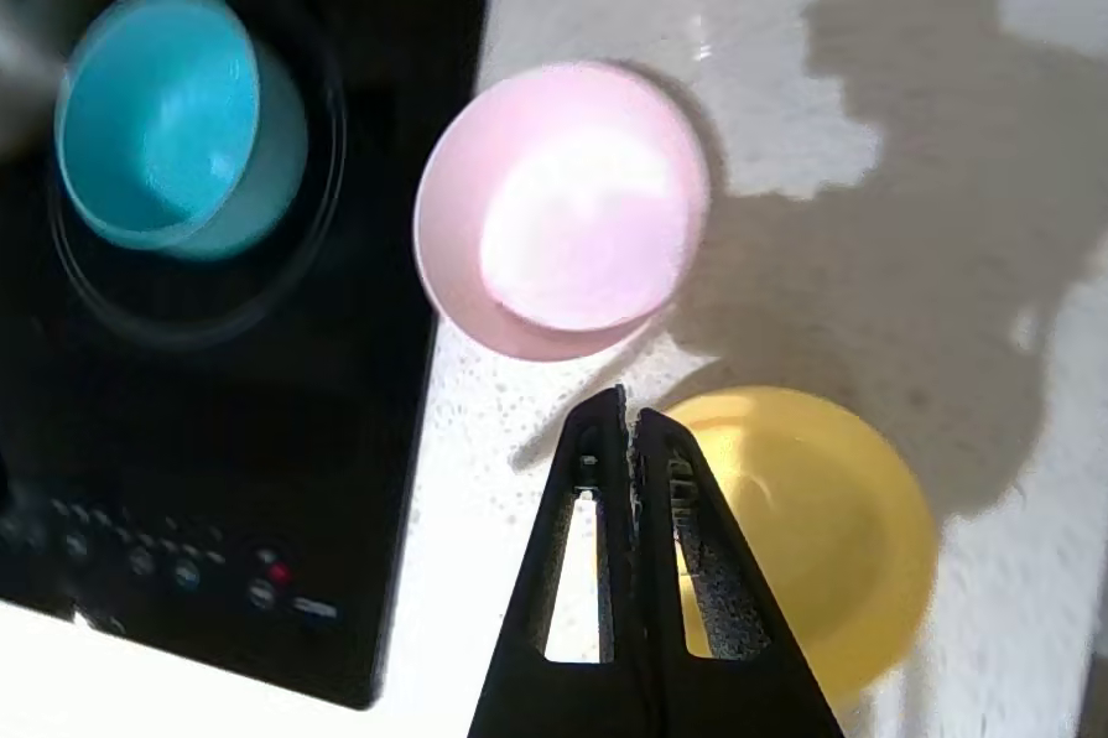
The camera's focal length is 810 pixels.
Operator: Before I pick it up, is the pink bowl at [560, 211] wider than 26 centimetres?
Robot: no
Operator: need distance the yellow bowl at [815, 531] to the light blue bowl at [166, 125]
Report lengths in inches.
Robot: Around 14.9 inches.
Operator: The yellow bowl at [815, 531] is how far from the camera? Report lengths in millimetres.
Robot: Its depth is about 295 millimetres.
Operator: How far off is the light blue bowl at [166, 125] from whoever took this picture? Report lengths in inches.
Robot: Maybe 16.4 inches.
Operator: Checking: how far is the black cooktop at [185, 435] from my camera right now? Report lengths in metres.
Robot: Estimated at 0.419 metres.
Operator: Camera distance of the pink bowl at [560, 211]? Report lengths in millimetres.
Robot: Estimated at 361 millimetres.
